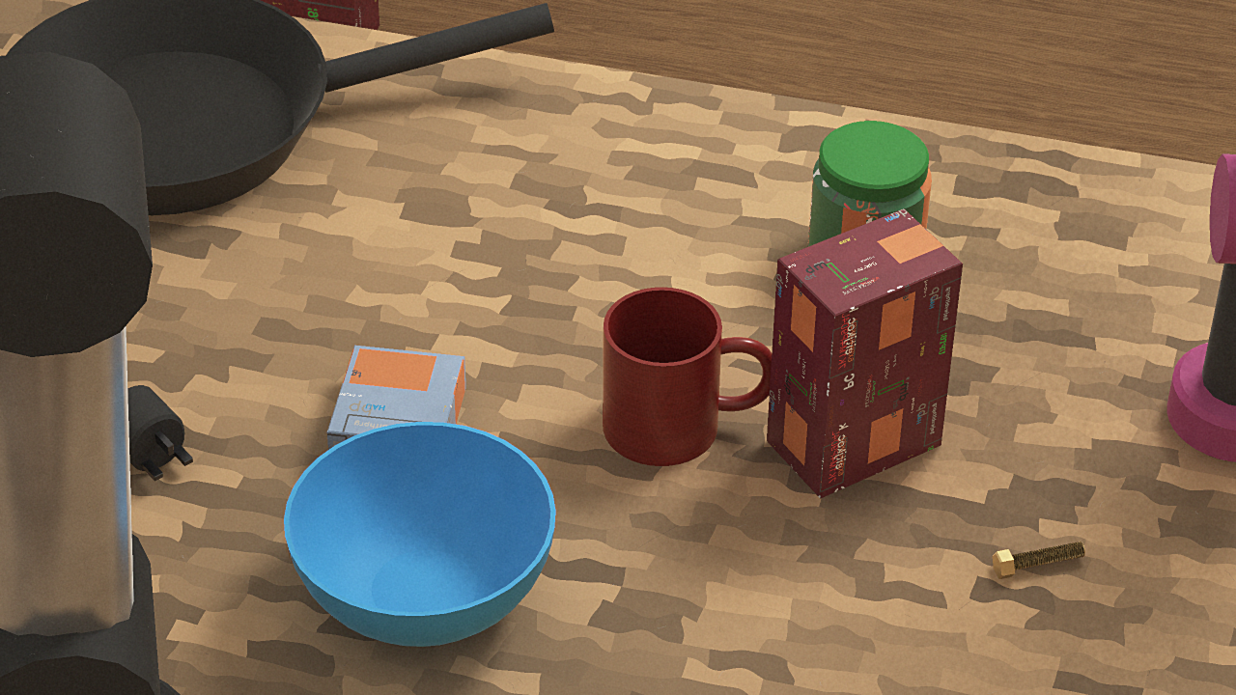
Guess how far the box at (861, 351) is from the lens.
A) 3.6 meters B) 1.7 meters
Answer: B)
Tell me how far into the scene the plug at (154, 432) sits, measured from the camera.
A) 1.8 meters B) 1.1 meters
Answer: A)
Guess how far the mug at (674, 394) is from the lens.
A) 1.7 meters B) 18.2 meters C) 8.3 meters D) 3.8 meters
Answer: A)
From the viewpoint of this shot, is the bowl at (420, 531) under 1 meter away?
A) No B) Yes
Answer: A)
Tell me the distance from the camera to the surface at (1199, 396).
A) 1.8 meters B) 0.9 meters
Answer: A)
camera distance: the surface at (322, 569) less than the surface at (74, 190)?
A) No B) Yes
Answer: A)
